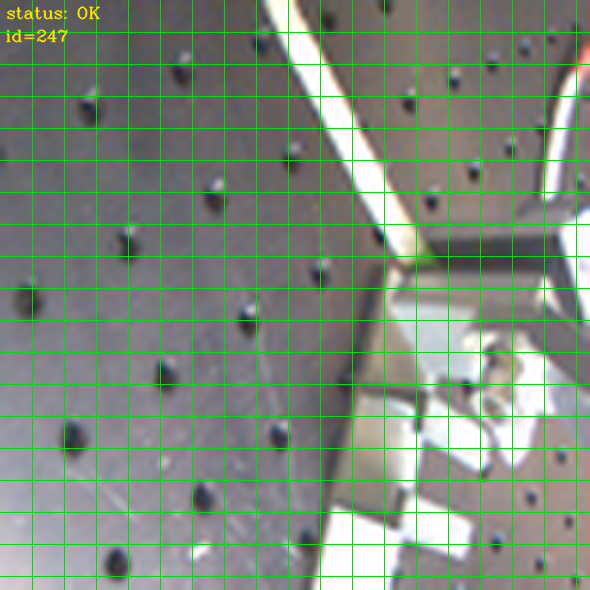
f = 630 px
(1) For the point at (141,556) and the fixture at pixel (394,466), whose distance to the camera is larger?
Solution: the fixture at pixel (394,466)
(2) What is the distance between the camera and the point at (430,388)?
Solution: roughly 0.179m
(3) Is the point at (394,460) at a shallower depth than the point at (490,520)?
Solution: yes
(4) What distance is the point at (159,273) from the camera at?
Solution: roughly 0.140m
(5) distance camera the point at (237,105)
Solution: roughly 0.153m
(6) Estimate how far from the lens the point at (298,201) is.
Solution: roughly 0.163m
